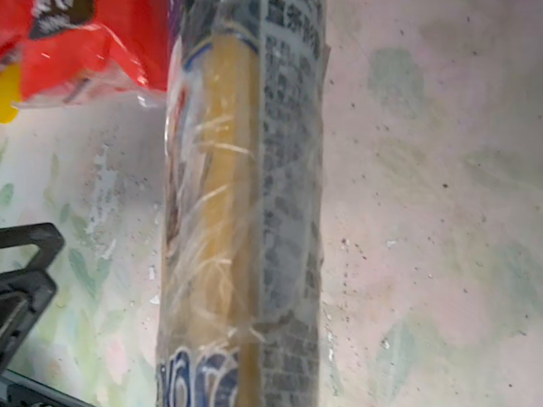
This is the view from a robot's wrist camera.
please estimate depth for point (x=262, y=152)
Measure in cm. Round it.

10 centimetres

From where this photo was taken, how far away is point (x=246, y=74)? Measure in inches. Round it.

4 inches

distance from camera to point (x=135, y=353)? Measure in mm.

436 millimetres

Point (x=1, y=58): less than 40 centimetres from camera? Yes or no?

yes

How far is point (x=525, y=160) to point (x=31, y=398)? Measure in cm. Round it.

55 centimetres

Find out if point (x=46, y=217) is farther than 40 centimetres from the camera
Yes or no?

yes

